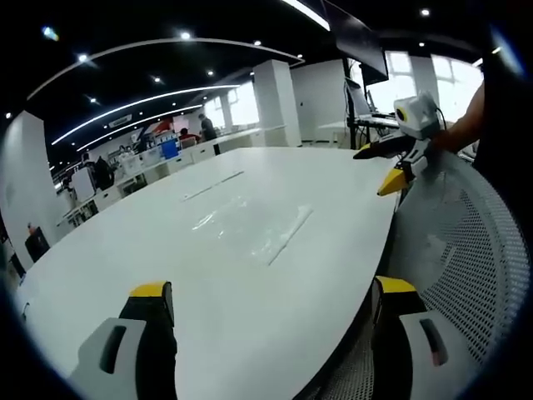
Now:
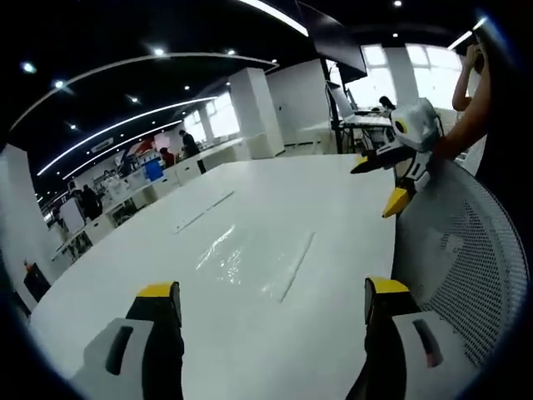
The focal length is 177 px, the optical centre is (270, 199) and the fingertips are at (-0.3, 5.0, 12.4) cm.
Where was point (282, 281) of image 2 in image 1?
[274, 247]
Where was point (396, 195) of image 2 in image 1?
[393, 174]
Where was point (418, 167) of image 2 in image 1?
[416, 152]
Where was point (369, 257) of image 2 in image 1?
[362, 237]
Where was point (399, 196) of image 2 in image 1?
[395, 175]
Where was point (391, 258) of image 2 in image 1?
[383, 241]
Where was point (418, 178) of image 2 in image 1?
[415, 161]
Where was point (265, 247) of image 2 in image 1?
[263, 217]
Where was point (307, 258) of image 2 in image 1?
[302, 230]
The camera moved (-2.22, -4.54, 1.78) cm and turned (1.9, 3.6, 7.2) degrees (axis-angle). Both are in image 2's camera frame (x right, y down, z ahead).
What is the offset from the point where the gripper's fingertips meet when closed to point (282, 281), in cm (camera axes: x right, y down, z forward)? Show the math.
In image 1: (274, 247)
Lens distortion: too large to triangulate
Depth ≈ 27.2 cm
Right of the camera ≈ 2.0 cm
Down from the camera ≈ 13.6 cm
From the fingertips = (right, down, depth) - fingertips = (2.0, 13.6, 27.2) - (-0.3, 5.0, 12.4) = (2.3, 8.6, 14.8) cm
If I closed now, would that point be between the fingertips? no
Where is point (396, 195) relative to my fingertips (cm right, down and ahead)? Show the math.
In image 1: (393, 174)
Lens distortion: too large to triangulate
Depth ≈ 21.2 cm
Right of the camera ≈ 18.6 cm
Down from the camera ≈ -0.6 cm
From the fingertips = (right, down, depth) - fingertips = (18.6, -0.6, 21.2) - (-0.3, 5.0, 12.4) = (18.9, -5.6, 8.8) cm
If I closed now, would that point be between the fingertips? no
